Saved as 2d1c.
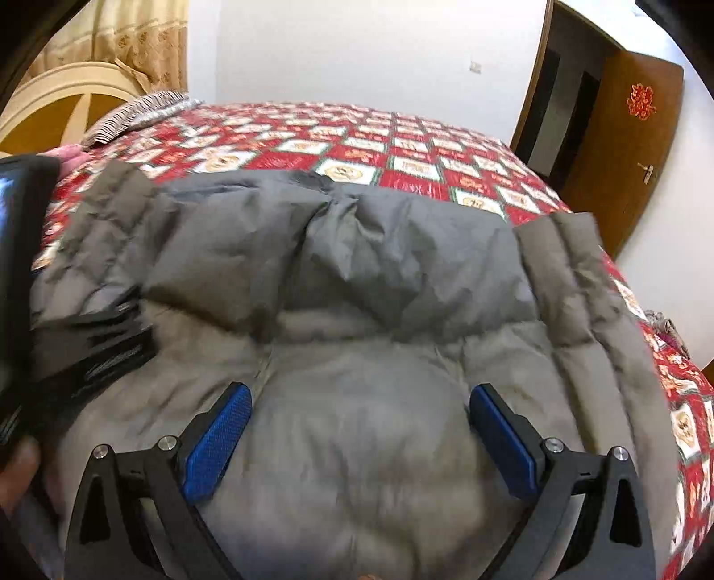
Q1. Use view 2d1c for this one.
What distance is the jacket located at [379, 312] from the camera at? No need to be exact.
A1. ~143 mm

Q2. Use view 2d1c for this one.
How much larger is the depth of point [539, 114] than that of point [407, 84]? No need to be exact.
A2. ~923 mm

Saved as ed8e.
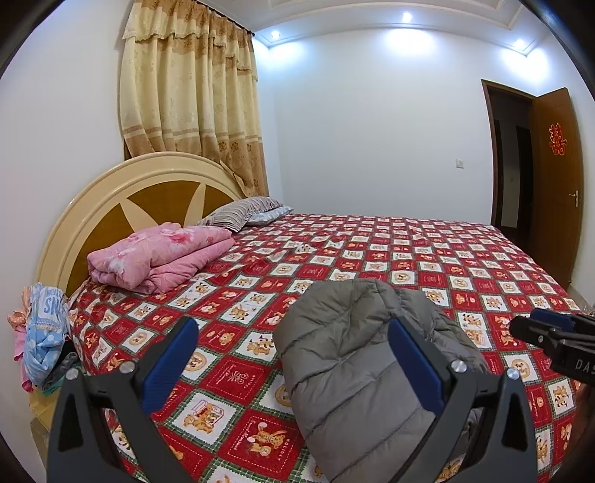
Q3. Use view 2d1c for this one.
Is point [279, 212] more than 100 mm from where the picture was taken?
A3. yes

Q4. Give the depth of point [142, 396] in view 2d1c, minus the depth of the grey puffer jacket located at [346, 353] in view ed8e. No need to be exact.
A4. -181 mm

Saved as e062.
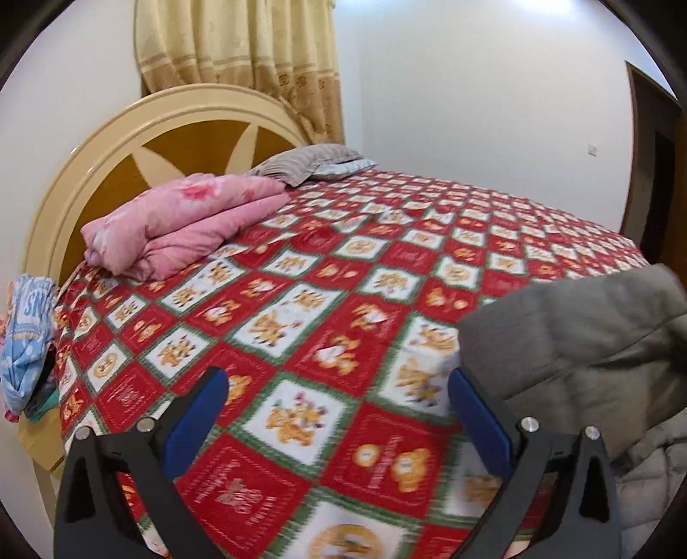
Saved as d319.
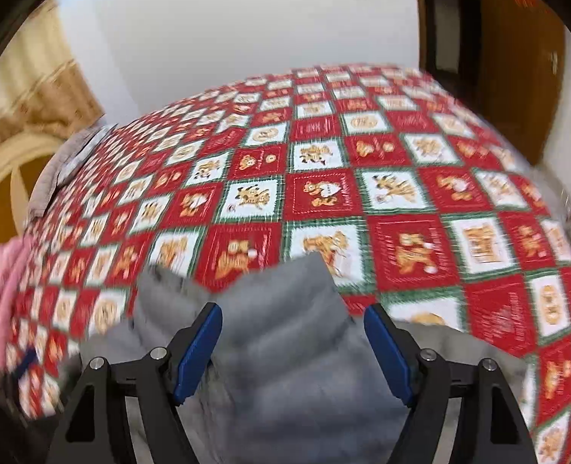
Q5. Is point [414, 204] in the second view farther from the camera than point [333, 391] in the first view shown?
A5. yes

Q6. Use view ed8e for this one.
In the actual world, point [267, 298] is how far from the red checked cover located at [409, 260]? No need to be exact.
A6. ~509 mm

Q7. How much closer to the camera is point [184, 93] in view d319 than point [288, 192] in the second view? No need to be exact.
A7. 1030 mm

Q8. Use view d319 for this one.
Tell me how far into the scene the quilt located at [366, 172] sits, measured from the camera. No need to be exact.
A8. ~309 mm

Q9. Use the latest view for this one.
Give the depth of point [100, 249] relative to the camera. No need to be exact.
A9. ~345 mm

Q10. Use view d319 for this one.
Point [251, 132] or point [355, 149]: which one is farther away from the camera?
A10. point [251, 132]

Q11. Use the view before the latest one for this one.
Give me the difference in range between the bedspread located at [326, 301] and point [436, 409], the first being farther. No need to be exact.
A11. ~148 mm

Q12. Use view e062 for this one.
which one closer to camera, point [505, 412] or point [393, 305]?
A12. point [505, 412]

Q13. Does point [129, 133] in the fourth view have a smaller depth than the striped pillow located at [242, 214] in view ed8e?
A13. yes

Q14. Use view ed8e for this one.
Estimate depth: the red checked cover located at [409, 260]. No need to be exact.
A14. ~729 mm

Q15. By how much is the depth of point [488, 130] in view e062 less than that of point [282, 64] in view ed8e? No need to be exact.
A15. 544 mm

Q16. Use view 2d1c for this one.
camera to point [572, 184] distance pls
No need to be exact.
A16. ~1848 mm

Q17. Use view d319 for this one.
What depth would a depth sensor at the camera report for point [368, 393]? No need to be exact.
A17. ~127 mm

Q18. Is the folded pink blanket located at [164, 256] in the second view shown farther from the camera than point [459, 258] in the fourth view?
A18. yes

